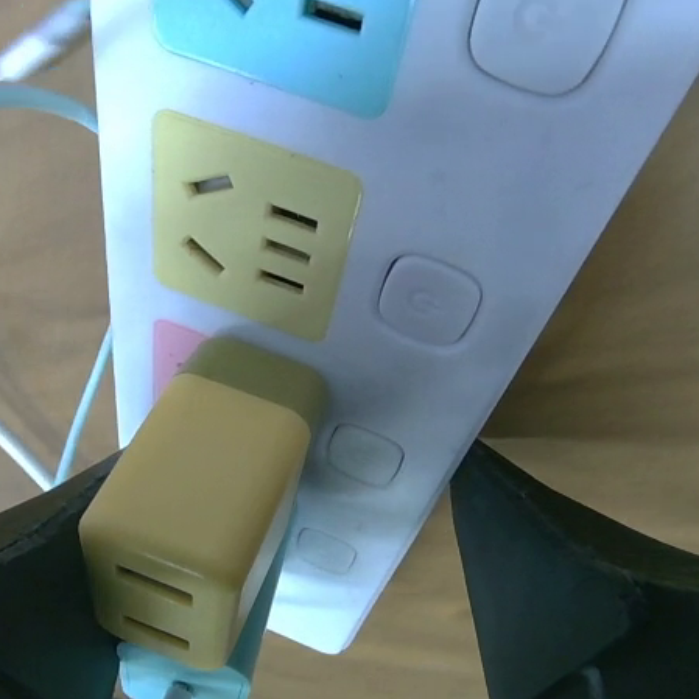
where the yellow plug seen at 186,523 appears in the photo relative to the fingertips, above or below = below
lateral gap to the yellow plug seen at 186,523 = left by 0.6 in
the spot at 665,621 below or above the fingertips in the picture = below
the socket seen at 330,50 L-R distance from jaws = right by 0.2 in
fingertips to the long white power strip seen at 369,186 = 3.3 in
